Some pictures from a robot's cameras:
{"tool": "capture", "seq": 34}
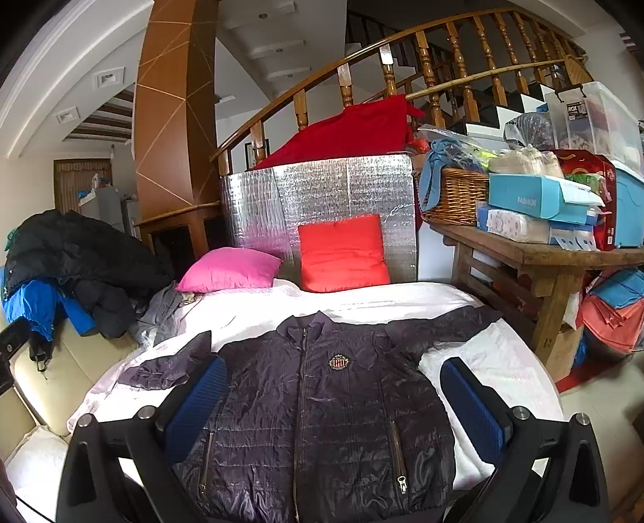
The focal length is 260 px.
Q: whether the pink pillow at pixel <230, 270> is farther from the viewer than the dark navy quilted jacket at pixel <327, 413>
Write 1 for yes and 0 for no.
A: 1
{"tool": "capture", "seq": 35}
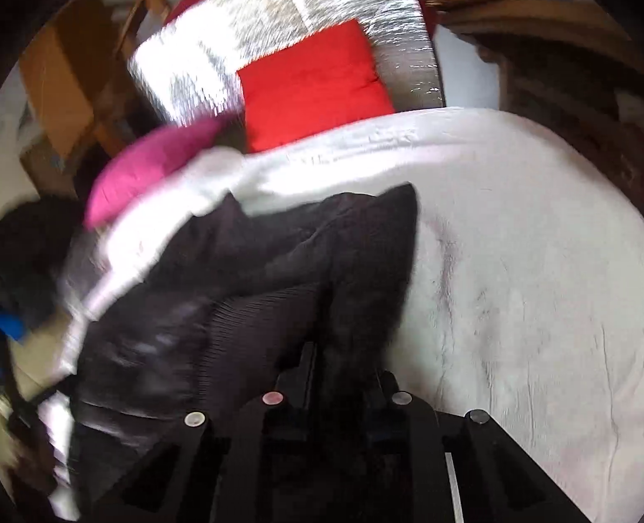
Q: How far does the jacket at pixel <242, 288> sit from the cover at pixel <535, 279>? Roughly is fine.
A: I get 23 centimetres.
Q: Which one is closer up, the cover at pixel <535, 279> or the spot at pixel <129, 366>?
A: It looks like the cover at pixel <535, 279> is nearer.
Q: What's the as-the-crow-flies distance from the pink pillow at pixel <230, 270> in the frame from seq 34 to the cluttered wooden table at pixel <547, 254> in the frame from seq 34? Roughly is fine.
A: I'd say 105 centimetres.
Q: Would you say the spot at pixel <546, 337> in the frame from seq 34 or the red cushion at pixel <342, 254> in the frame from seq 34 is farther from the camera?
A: The red cushion at pixel <342, 254> in the frame from seq 34 is deeper.
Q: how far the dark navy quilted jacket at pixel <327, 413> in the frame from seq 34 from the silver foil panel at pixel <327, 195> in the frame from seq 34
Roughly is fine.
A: I get 109 centimetres.
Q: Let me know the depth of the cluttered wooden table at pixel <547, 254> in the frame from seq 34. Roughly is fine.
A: Its depth is about 48 centimetres.
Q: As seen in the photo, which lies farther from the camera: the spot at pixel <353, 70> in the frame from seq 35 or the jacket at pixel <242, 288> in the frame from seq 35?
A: The spot at pixel <353, 70> in the frame from seq 35, I'd say.
